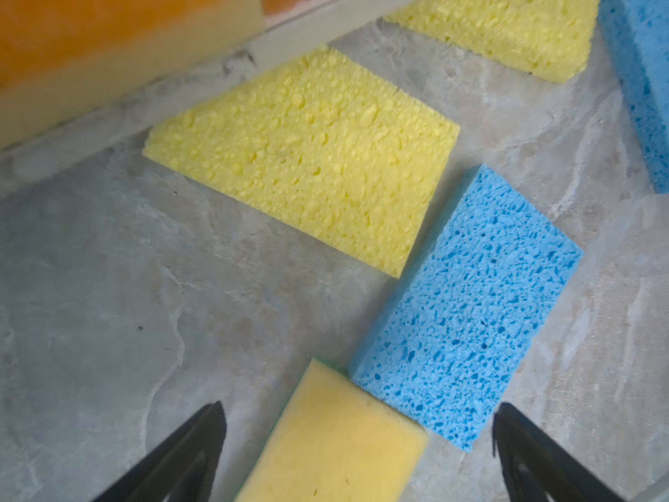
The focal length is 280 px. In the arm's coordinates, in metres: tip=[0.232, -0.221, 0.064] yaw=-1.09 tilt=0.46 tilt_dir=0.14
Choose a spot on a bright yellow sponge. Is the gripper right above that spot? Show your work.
Bright yellow sponge: pixel (536, 35)
Spot straight below the gripper: (341, 351)
Gap right in the picture ≈ 0.097 m
Gap up in the picture ≈ 0.152 m
Picture right, in the arm's axes = (cos(yaw), sin(yaw)) = (cos(-1.09), sin(-1.09)) = (0.462, -0.887)
Picture up, in the arm's axes = (-sin(yaw), cos(yaw)) = (0.887, 0.462)
Move = gap right · picture right + gap up · picture up = 0.097 · (0.462, -0.887) + 0.152 · (0.887, 0.462) = (0.180, -0.016) m
New position = tip + move = (0.232, -0.221) + (0.180, -0.016) = (0.412, -0.237) m
Length of the move = √(0.180² + (-0.016)²) = 0.181 m
Lined up (within 0.02 m)? 0.181 ≥ 0.02, so no
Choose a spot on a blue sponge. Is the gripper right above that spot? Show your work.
Blue sponge: pixel (438, 356)
Spot straight below the gripper: (341, 351)
Gap right in the picture ≈ 0.049 m
Gap up in the picture ≈ -0.001 m
Picture right, in the arm's axes = (cos(yaw), sin(yaw)) = (cos(-1.09), sin(-1.09)) = (0.462, -0.887)
Picture up, in the arm's axes = (-sin(yaw), cos(yaw)) = (0.887, 0.462)
Move = gap right · picture right + gap up · picture up = 0.049 · (0.462, -0.887) + (-0.001) · (0.887, 0.462) = (0.022, -0.044) m
New position = tip + move = (0.232, -0.221) + (0.022, -0.044) = (0.254, -0.265) m
Length of the move = √(0.022² + (-0.044)²) = 0.049 m
Lined up (within 0.02 m)? 0.049 ≥ 0.02, so no
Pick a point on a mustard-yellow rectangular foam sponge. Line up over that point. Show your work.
Mustard-yellow rectangular foam sponge: pixel (315, 143)
Spot straight below the gripper: (341, 351)
Gap right in the picture ≈ -0.013 m
Gap up in the picture ≈ 0.096 m
Picture right, in the arm's axes = (cos(yaw), sin(yaw)) = (cos(-1.09), sin(-1.09)) = (0.462, -0.887)
Picture up, in the arm's axes = (-sin(yaw), cos(yaw)) = (0.887, 0.462)
Move = gap right · picture right + gap up · picture up = -0.013 · (0.462, -0.887) + 0.096 · (0.887, 0.462) = (0.079, 0.056) m
New position = tip + move = (0.232, -0.221) + (0.079, 0.056) = (0.311, -0.165) m
Length of the move = √(0.079² + 0.056²) = 0.097 m
Lined up to begin with (within 0.02 m)? 0.097 ≥ 0.02, so no
